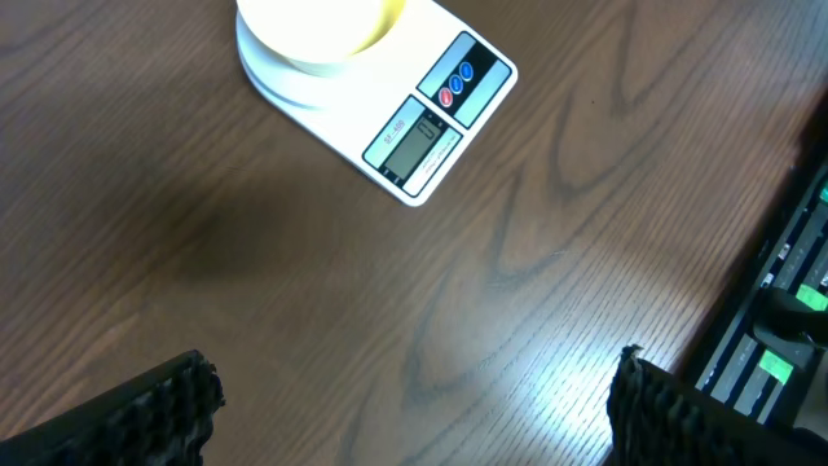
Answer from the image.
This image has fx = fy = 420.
Am I to the right of the scale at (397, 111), meaning I should slide left?
(A) No
(B) Yes
Answer: (B) Yes
What is the projected distance from the fingertips to the scale along the approach direction?
(A) 277 mm
(B) 156 mm
Answer: (A) 277 mm
